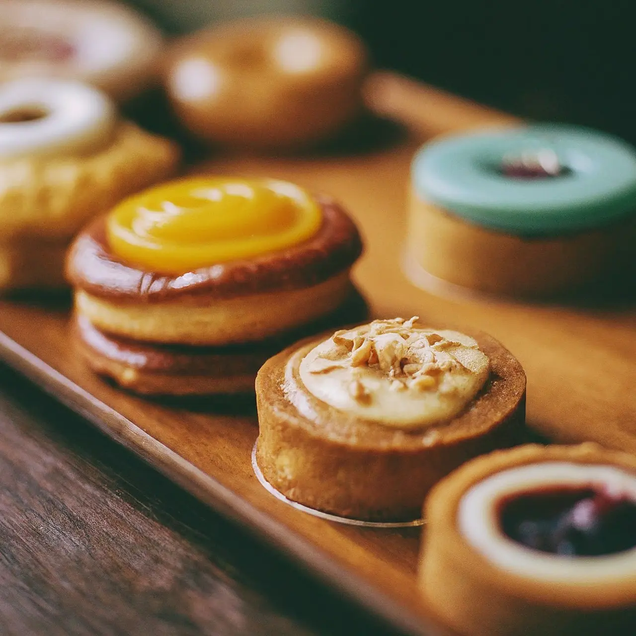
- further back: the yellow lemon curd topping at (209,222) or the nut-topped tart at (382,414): yellow lemon curd topping
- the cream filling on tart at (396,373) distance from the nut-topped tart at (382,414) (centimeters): 1.2
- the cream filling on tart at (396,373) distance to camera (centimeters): 31.5
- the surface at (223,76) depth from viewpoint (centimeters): 52.7
